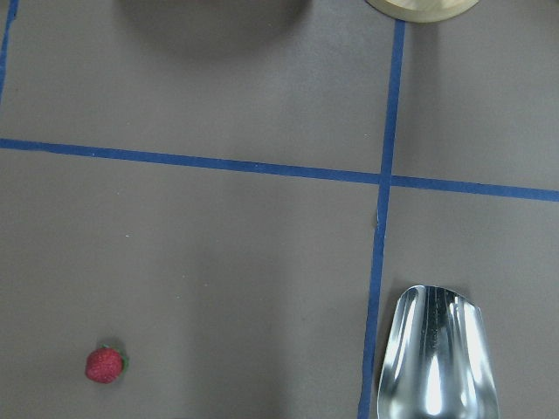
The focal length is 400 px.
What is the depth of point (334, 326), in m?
0.375
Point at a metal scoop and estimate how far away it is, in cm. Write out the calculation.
Pixel: (438, 375)
Opposite edges: (386, 352), (486, 352)
Size in pixels = 486 − 386 = 100 px
True size ≈ 8.7 cm
Distance = focal length × true size ÷ size in pixels = 400 × 8.7 ÷ 100 = 34.8 cm
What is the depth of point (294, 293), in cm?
37.9
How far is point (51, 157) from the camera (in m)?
0.406
